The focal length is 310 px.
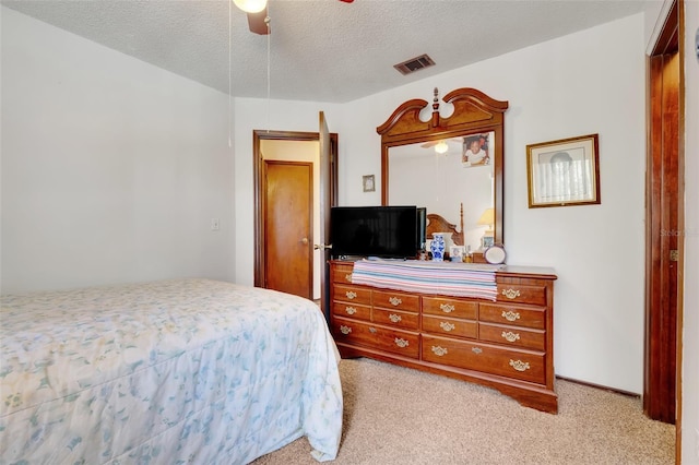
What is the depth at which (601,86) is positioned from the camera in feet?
6.83

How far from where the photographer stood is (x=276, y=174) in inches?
173

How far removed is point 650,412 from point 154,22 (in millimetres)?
3813

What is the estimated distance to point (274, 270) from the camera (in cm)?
436

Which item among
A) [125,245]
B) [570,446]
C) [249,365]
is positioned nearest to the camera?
[249,365]

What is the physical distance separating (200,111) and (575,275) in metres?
3.37

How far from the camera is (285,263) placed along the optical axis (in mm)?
4418

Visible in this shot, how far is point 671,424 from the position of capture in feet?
5.53

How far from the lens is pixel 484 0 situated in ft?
6.03

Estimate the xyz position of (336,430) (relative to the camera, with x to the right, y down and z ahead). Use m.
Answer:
(-0.06, 0.92, 1.42)

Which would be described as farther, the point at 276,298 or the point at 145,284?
the point at 145,284

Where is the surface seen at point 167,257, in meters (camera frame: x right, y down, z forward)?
(-1.54, 0.21, 2.61)

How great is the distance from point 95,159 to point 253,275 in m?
1.61

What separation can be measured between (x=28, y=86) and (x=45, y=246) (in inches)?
39.4

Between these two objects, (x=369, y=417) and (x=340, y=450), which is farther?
(x=369, y=417)

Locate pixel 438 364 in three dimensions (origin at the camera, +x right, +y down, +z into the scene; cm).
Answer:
(63, 93, 219)

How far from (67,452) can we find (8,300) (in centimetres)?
126

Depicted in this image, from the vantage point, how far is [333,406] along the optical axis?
4.70ft

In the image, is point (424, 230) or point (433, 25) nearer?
point (433, 25)

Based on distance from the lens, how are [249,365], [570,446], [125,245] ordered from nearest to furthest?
[249,365], [570,446], [125,245]

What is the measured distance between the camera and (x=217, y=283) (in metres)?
2.00

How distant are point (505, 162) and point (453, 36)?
990 millimetres

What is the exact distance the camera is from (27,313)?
1.30 meters
